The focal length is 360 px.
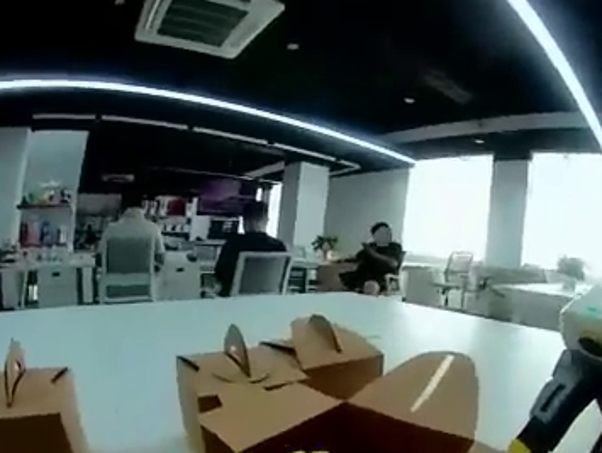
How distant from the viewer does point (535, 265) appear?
12.236 feet

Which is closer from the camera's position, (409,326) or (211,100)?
(409,326)

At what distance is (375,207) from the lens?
5.813m

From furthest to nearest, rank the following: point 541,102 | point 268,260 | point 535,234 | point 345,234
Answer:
point 345,234
point 535,234
point 541,102
point 268,260

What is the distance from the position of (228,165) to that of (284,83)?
2683 millimetres

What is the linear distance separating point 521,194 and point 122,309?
183.80 inches

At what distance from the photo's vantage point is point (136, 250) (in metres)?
2.533

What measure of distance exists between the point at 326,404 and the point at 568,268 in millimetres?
3373

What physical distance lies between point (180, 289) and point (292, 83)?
2.330 metres

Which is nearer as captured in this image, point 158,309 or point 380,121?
point 158,309

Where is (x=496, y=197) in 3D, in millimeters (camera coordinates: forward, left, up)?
(4333, -2602, 473)

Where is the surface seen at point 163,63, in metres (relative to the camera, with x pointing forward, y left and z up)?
(3.089, 1.464, 1.611)

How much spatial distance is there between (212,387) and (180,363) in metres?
0.069

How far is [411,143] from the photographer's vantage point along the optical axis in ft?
16.656

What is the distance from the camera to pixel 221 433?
0.172 metres

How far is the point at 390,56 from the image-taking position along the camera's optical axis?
2982mm

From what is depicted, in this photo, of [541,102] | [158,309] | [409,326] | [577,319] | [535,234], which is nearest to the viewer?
[577,319]

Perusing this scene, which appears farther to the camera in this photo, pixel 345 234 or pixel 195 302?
pixel 345 234

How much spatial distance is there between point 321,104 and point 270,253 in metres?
2.526

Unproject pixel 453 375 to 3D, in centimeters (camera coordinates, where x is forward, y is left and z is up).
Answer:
(22.3, -10.7, -10.8)

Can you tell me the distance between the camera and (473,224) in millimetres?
4530

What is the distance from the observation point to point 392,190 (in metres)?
5.586

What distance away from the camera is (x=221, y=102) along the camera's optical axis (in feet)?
12.812
